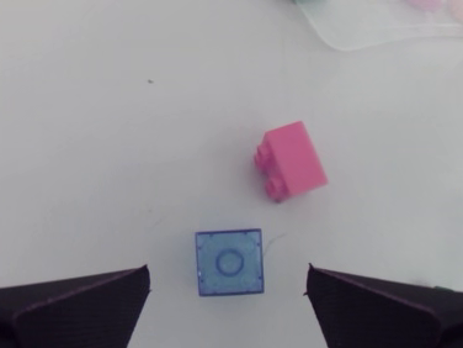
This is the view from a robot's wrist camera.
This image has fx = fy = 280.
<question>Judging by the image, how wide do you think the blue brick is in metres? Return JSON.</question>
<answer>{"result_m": 0.031}</answer>
